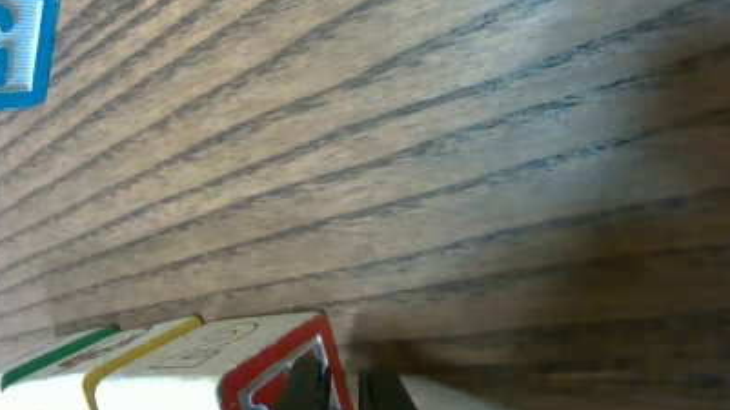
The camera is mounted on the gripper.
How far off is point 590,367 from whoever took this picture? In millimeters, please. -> 89 mm.
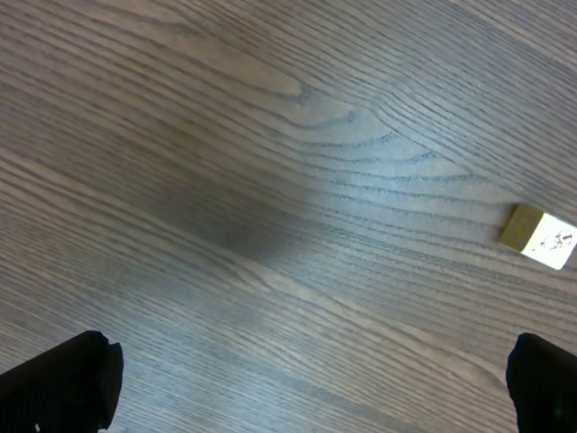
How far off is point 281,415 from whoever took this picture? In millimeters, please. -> 300 mm.
